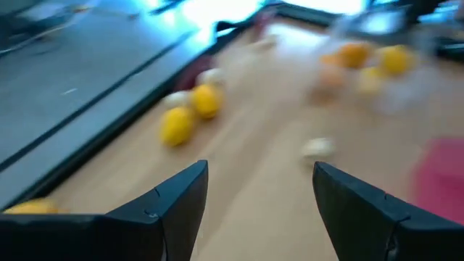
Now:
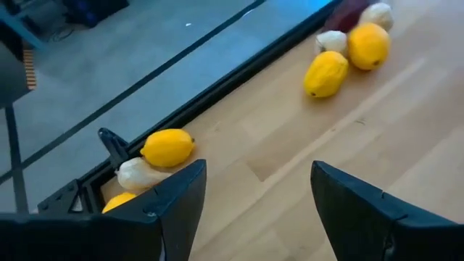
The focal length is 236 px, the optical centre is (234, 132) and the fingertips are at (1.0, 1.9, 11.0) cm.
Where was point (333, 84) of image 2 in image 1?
[184, 131]
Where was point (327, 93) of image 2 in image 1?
[181, 139]
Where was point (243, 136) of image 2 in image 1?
[111, 190]
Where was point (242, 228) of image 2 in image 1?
out of view
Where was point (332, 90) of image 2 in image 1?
[185, 136]
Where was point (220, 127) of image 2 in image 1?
[87, 188]
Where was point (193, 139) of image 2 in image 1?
[58, 204]
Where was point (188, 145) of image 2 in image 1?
[51, 211]
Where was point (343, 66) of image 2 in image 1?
[192, 116]
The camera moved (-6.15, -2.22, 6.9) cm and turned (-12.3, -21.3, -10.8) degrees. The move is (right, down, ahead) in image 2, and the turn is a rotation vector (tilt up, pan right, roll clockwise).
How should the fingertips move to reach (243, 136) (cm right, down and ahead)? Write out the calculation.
In image 1: (111, 190)
Lens distortion: small
Without the rotation = (111, 190) rotated by (12.3, 21.3, 10.8) degrees = (206, 121)
Shift in x = 206 - 243 = -37 px
Pixels from centre = 206 - 234 = -28 px
Depth = (focal length · move right - pixels from centre · move ahead) / shift = (236 · (-6.15) - (-28) · 6.9) / (-37) = (-1451.4 - (-193.2)) / (-37) = -1258.2 / (-37) = 34.0 cm
Right of the camera = (x - centre x) · depth / focal length = (243 - 234) · 34.0 / 236 = 1.3 cm
Down from the camera = (y - centre y) · depth / focal length = (136 - 132) · 34.0 / 236 = 0.6 cm
From the fingertips = (right, down, depth) - fingertips = (1.3, 0.6, 34.0) - (1.0, 1.9, 11.0) = (0.3, -1.3, 23.0) cm
Is that point where the fingertips would close? no
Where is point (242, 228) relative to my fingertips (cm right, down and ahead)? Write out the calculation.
In image 1: out of view, so can't triangulate
Estimated depth ≈ 27.4 cm
Right of the camera = (x - centre x) · depth / focal length = (242 - 234) · 27.4 / 236 = 0.9 cm
Down from the camera = (y - centre y) · depth / focal length = (228 - 132) · 27.4 / 236 = 11.1 cm
From the fingertips = (right, down, depth) - fingertips = (0.9, 11.1, 27.4) - (1.0, 1.9, 11.0) = (-0.1, 9.2, 16.4) cm
Is that point where the fingertips would close? no
